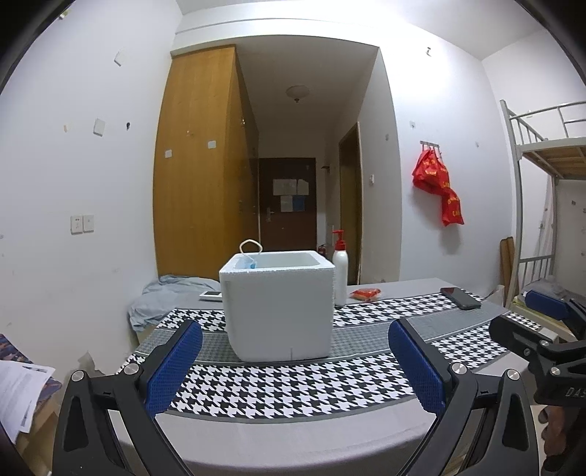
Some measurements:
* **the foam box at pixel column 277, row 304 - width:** 17cm.
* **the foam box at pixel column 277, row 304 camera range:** 33cm.
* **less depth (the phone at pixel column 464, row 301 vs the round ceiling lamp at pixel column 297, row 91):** The phone.
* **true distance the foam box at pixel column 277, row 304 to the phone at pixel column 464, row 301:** 54cm.
